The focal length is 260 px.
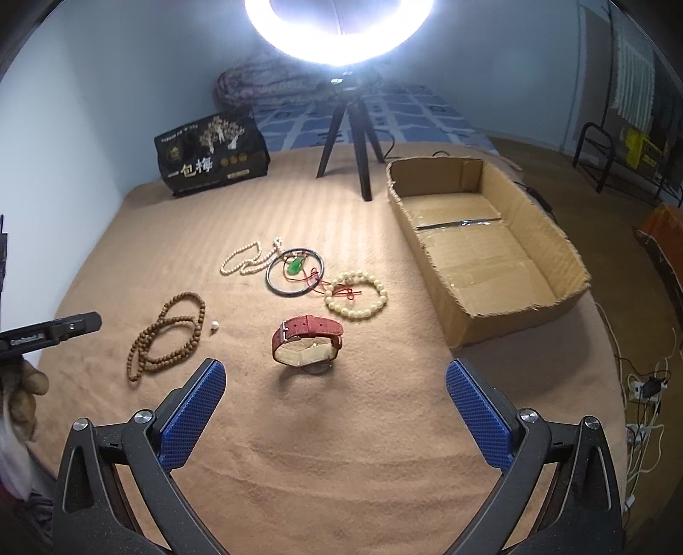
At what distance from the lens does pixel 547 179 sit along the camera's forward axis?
3.207ft

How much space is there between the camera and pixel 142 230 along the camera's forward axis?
1.418 ft

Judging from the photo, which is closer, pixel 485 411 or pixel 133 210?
pixel 485 411

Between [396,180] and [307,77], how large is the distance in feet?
2.883

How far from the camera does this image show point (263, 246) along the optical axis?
34.3 centimetres

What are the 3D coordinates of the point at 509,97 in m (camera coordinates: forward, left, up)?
(1.069, -1.095, 1.183)

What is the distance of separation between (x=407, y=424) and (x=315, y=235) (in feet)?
0.830

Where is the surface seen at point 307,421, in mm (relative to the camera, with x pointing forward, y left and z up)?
(200, 25, -117)

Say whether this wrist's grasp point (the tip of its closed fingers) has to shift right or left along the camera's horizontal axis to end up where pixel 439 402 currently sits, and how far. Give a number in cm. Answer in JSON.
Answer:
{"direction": "right", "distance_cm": 8.7}

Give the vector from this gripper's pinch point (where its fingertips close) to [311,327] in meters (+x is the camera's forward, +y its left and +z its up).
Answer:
(0.069, 0.020, 0.003)

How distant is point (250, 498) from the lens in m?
0.157

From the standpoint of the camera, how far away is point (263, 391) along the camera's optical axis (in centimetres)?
22.0

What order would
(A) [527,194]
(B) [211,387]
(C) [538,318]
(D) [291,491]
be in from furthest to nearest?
1. (A) [527,194]
2. (C) [538,318]
3. (D) [291,491]
4. (B) [211,387]

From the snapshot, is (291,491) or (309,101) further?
(309,101)

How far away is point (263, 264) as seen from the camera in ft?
1.065

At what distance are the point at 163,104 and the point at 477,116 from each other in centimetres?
168.8

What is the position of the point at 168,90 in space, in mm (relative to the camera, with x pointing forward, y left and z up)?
(598, 596, 688)

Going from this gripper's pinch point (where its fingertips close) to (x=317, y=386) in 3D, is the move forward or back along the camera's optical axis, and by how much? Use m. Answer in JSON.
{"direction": "forward", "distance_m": 0.090}

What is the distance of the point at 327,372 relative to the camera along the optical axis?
22.7 cm

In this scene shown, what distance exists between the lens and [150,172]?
625 mm

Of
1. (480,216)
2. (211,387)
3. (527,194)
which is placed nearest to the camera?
(211,387)

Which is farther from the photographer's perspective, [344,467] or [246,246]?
[246,246]

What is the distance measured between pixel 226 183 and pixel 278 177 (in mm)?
115

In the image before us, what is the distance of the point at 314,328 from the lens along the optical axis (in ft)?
0.653

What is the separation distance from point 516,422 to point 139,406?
334mm

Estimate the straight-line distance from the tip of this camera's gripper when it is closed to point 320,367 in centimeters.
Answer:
10.9

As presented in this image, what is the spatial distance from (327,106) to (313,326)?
950mm
